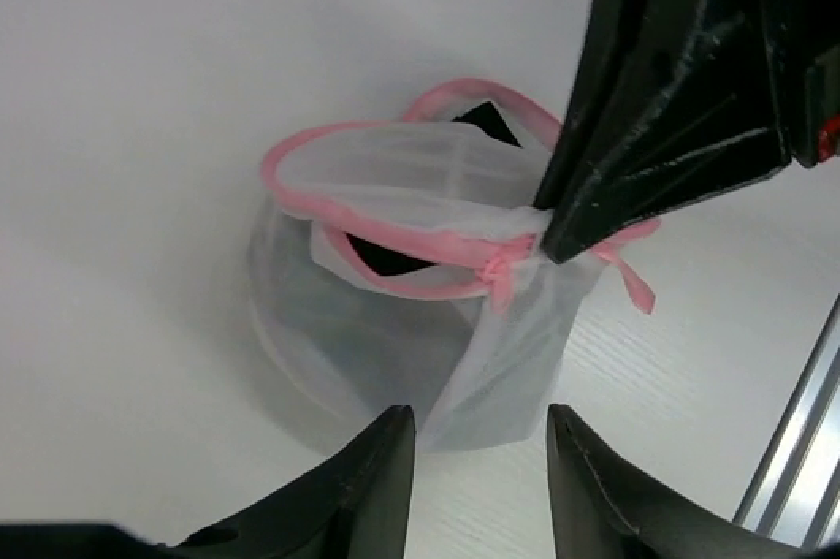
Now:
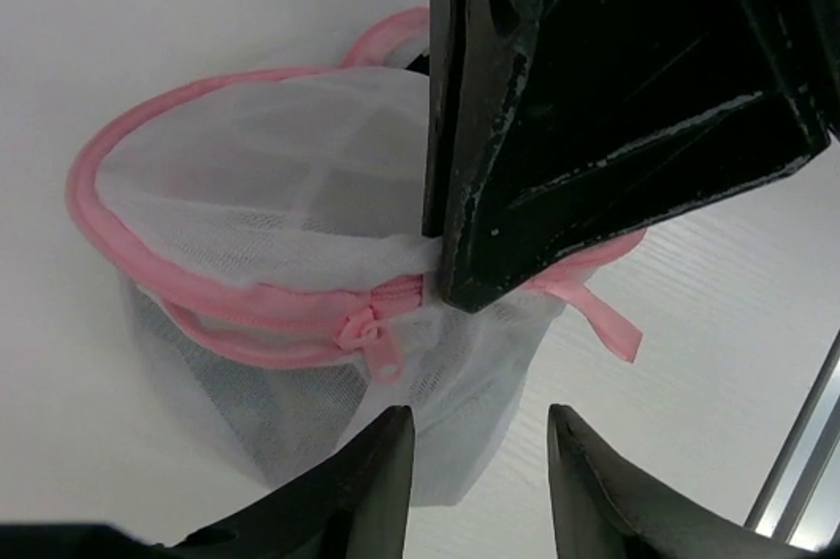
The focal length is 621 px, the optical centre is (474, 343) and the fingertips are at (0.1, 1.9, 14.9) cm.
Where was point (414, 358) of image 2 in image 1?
[513, 299]
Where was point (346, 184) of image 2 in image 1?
[475, 181]
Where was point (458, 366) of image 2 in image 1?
[528, 317]
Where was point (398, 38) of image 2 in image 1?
[445, 101]
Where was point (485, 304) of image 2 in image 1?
[569, 258]
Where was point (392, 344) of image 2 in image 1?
[509, 282]
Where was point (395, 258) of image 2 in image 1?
[523, 221]
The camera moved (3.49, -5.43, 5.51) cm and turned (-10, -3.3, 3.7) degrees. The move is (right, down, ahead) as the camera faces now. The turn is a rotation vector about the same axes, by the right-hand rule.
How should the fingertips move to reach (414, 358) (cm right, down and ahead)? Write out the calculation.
In image 1: (513, 299)
Lens distortion: small
With the camera's turn undone = (513, 299) rotated by (10, 3.3, -3.7) degrees = (544, 183)
Parallax in y = 183 − 358 = -175 px
Pixels from centre = 183 − 343 = -160 px
Depth = (focal length × move down − pixels from centre × move ahead) / parallax = (621 × (-5.43) − (-160) × 5.51) / (-175) = (-3372.03 − (-881.6)) / (-175) = -2490.43 / (-175) = 14.2 cm
Right of the camera = (x − centre x) × depth / focal length = (414 − 474) × 14.2 / 621 = -1.4 cm
Down from the camera = (y − centre y) × depth / focal length = (358 − 343) × 14.2 / 621 = 0.3 cm
From the fingertips = (right, down, depth) − fingertips = (-1.4, 0.3, 14.2) − (0.1, 1.9, 14.9) = (-1.5, -1.6, -0.7) cm
Is that point where the fingertips would close? maybe
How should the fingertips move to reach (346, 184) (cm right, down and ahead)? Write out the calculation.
In image 1: (475, 181)
Lens distortion: small
With the camera's turn undone = (475, 181) rotated by (10, 3.3, -3.7) degrees = (497, 57)
Parallax in x = 497 − 346 = 151 px
Pixels from centre = 497 − 474 = 23 px
Depth = (focal length × move right − pixels from centre × move ahead) / parallax = (621 × 3.49 − 23 × 5.51) / 151 = (2167.29 − 126.73) / 151 = 2040.56 / 151 = 13.5 cm
Right of the camera = (x − centre x) × depth / focal length = (346 − 474) × 13.5 / 621 = -2.8 cm
Down from the camera = (y − centre y) × depth / focal length = (184 − 343) × 13.5 / 621 = -3.5 cm
From the fingertips = (right, down, depth) − fingertips = (-2.8, -3.5, 13.5) − (0.1, 1.9, 14.9) = (-2.9, -5.4, -1.4) cm
Is that point where the fingertips would close? no
